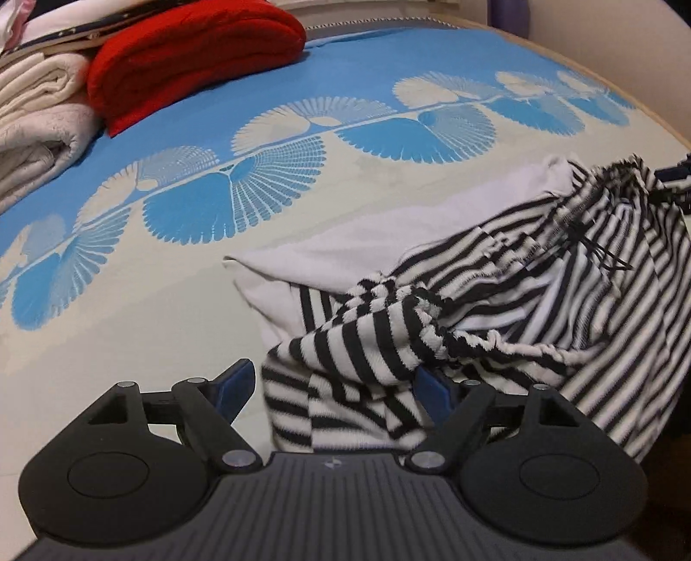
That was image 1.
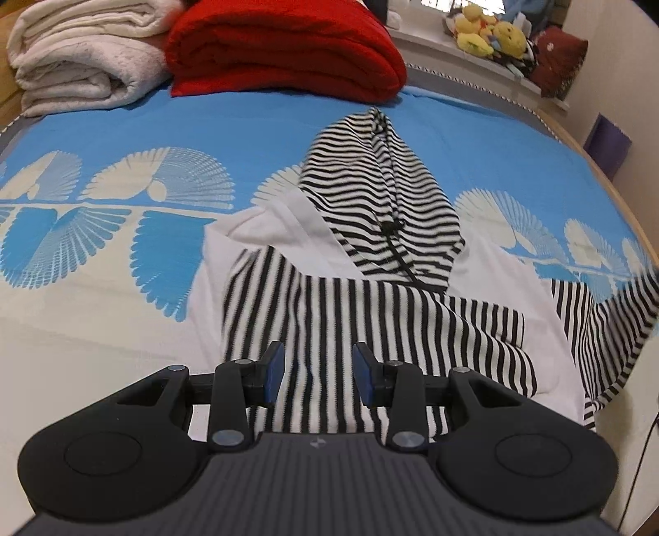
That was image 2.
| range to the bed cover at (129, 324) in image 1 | 28.0 centimetres. |
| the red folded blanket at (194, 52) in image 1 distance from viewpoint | 56.4 centimetres. |
